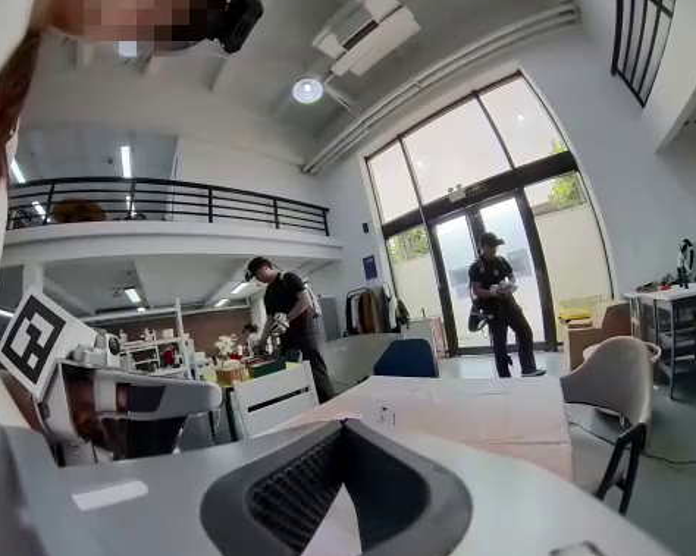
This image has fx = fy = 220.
distance to point 347,198 minus distance to point 447,355: 1.28 meters
greater camera distance (point 262,385, point 502,194): point 502,194
depth of point 359,264: 4.70 meters
